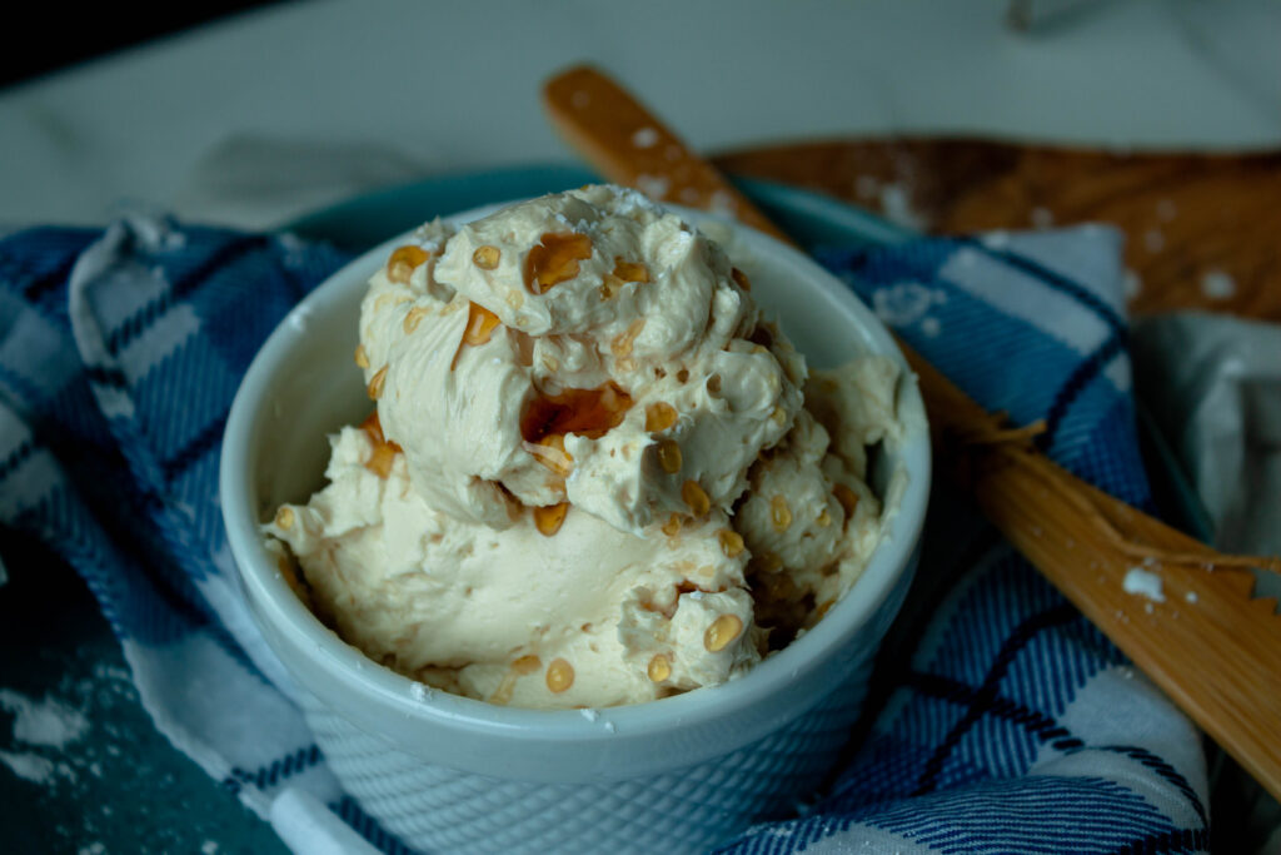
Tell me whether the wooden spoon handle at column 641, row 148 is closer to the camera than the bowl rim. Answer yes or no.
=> no
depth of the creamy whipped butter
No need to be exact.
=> about 0.23 m
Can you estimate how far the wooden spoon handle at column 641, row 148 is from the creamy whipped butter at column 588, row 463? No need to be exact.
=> about 0.13 m
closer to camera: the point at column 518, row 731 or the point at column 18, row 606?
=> the point at column 518, row 731
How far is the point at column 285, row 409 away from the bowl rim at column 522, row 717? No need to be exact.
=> about 0.07 m
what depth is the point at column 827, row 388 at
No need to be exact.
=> about 0.27 m
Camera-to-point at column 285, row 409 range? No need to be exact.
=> about 0.28 m
